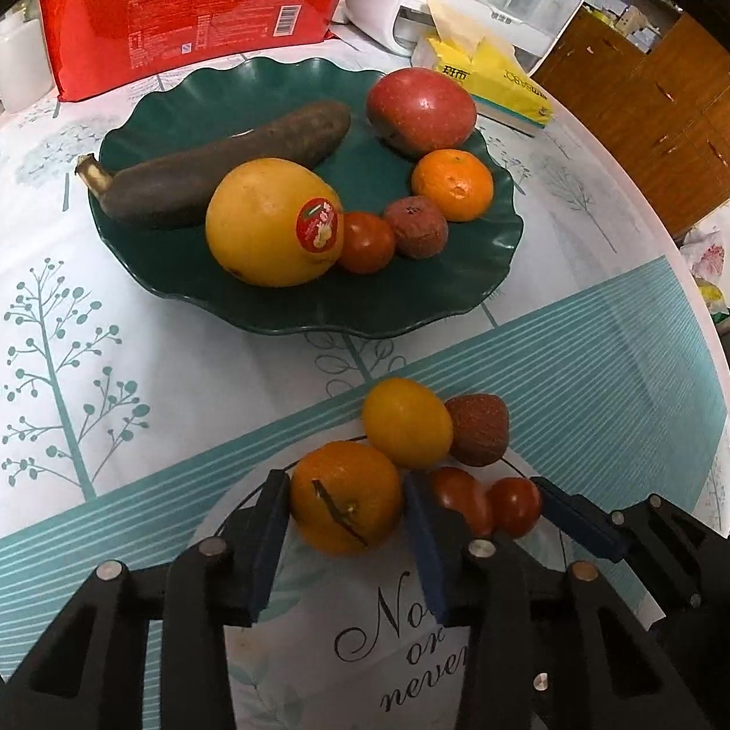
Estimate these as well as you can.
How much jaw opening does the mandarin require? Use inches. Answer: 1.4
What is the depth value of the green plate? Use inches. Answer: 5.9
